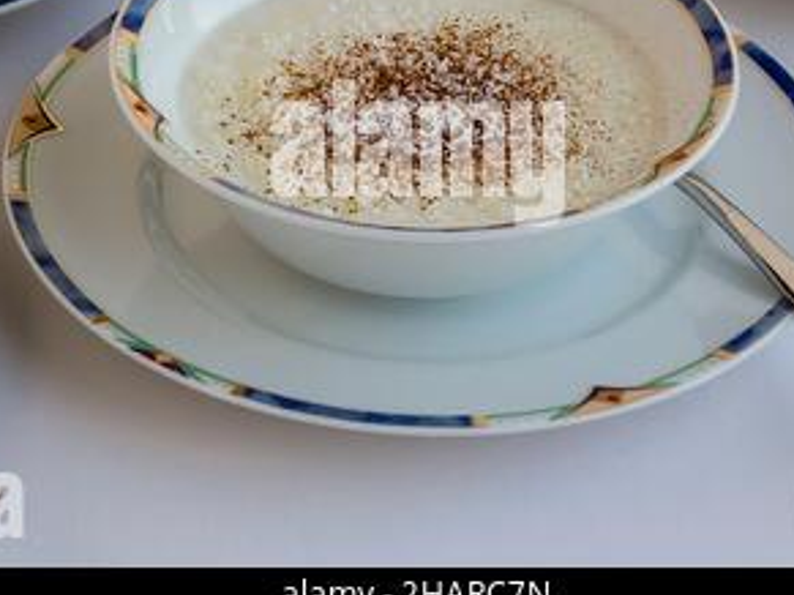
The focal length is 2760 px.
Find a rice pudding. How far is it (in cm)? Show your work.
Location: (416, 80)
Endpoints: (186, 85), (661, 113)
Size in pixels = √((661 - 186)² + (113 - 85)²) = 476 px
True size ≈ 11.4 cm
Distance from the camera = focal length · true size / size in pixels = 2760 · 11.4 / 476 = 66.1 cm
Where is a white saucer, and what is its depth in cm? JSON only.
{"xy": [407, 345], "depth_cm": 61.4}
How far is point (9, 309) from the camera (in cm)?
64.0
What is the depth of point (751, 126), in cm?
67.8
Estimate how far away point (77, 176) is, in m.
0.659
